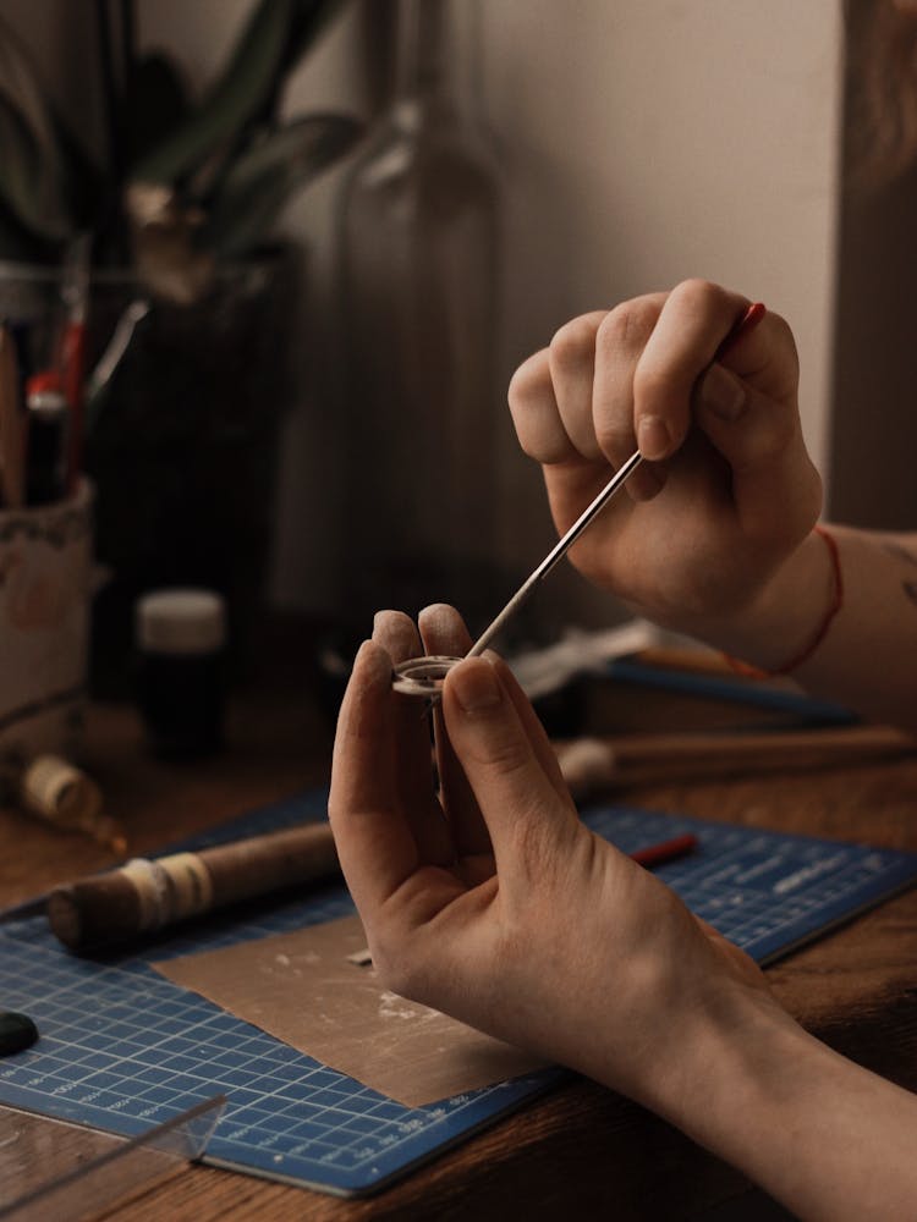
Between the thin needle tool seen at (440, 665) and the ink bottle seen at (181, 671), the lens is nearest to the thin needle tool.
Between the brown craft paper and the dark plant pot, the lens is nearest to the brown craft paper.
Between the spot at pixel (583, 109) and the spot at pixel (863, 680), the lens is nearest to the spot at pixel (863, 680).
